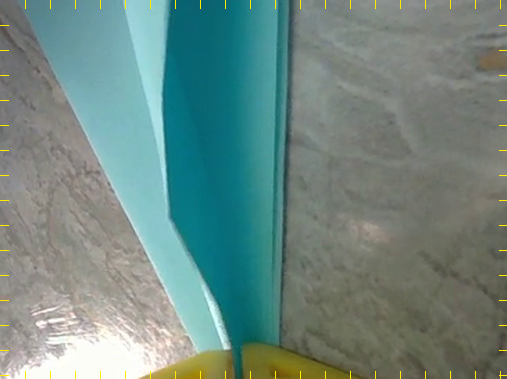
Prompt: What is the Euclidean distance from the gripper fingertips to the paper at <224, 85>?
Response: 4.9 centimeters

